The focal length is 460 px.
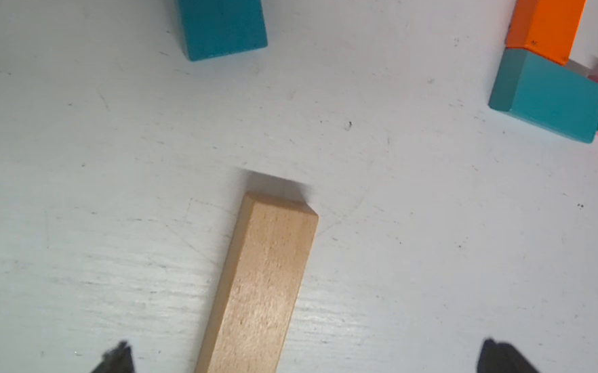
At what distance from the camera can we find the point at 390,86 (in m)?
0.20

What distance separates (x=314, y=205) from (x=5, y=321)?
4.65 inches

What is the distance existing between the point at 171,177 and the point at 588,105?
20.0 cm

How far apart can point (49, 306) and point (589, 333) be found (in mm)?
287

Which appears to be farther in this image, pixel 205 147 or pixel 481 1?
pixel 481 1

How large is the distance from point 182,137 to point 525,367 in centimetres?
13.1

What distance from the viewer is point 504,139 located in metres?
0.22

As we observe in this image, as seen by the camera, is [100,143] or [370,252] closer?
[100,143]

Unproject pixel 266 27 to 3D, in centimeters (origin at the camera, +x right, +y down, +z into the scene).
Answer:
(-1.2, -5.4, 15.8)

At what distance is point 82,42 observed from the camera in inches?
6.08

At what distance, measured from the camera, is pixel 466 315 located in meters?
0.24

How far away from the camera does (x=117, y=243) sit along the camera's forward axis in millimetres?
178

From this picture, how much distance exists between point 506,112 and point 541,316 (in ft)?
0.39

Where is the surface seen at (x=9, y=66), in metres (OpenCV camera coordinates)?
(-0.095, -0.038, 0.150)

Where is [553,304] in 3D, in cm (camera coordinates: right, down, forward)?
(14.5, 6.1, 26.5)

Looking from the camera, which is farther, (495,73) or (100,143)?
(495,73)

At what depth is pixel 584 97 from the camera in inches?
8.49

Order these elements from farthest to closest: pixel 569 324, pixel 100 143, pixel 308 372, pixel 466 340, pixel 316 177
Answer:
pixel 569 324 > pixel 466 340 > pixel 308 372 > pixel 316 177 > pixel 100 143

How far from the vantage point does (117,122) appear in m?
0.17

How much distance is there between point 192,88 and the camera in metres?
0.17

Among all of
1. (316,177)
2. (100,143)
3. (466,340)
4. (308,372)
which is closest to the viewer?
(100,143)

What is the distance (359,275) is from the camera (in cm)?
21.7

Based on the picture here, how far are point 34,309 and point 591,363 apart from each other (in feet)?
0.99
